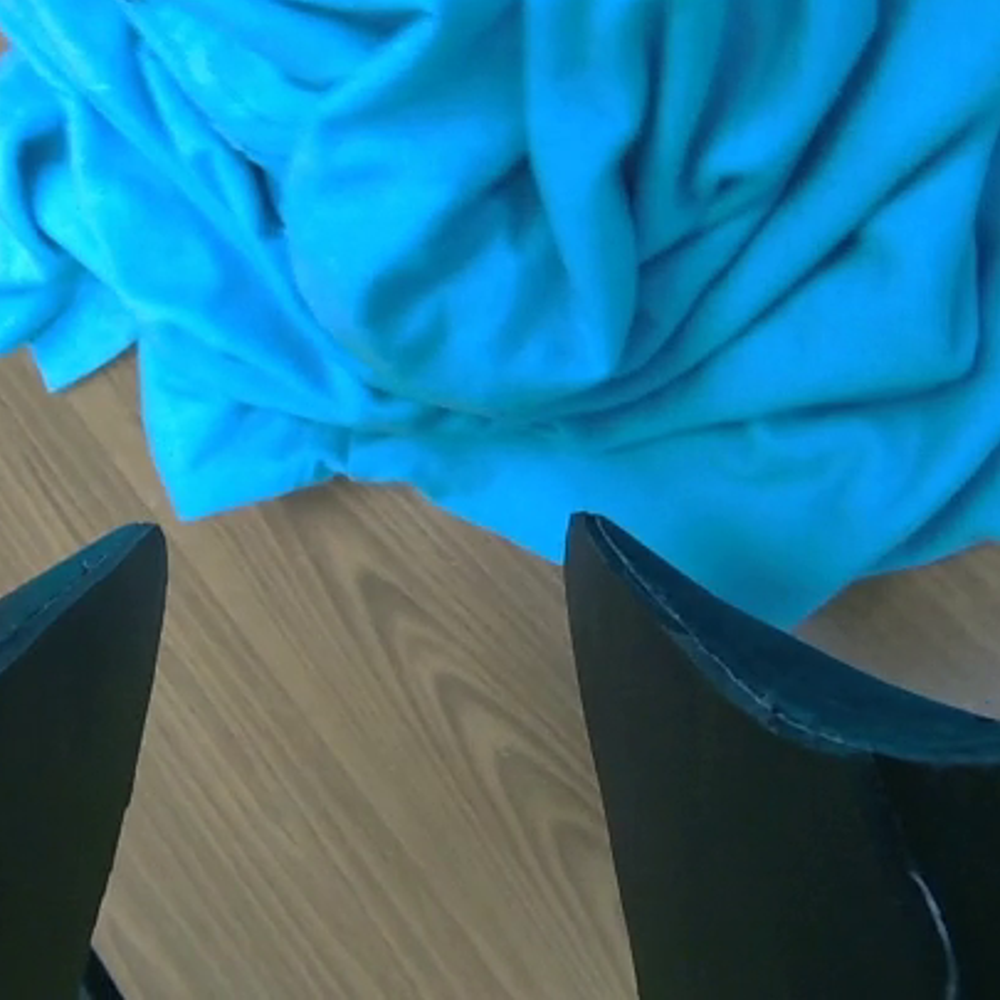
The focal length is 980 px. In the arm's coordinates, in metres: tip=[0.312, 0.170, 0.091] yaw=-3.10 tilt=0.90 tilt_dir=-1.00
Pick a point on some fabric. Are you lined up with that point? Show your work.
Fabric: pixel (697, 179)
Where the gripper would land if it went straight down: (527, 476)
Offset right in the picture ≈ 0.043 m
Offset up in the picture ≈ 0.053 m
Picture right, in the arm's axes = (cos(yaw), sin(yaw)) = (cos(-3.10), sin(-3.10)) = (-0.999, -0.042)
Picture up, in the arm's axes = (-sin(yaw), cos(yaw)) = (0.042, -0.999)
Move = offset right · picture right + offset up · picture up = 0.043 · (-0.999, -0.042) + 0.053 · (0.042, -0.999) = (-0.041, -0.055) m
Target = tip + move = (0.312, 0.170) + (-0.041, -0.055) = (0.271, 0.115) m
Length of the move = √((-0.041)² + (-0.055)²) = 0.069 m
Lined up (within 0.02 m)? 0.069 ≥ 0.02, so no
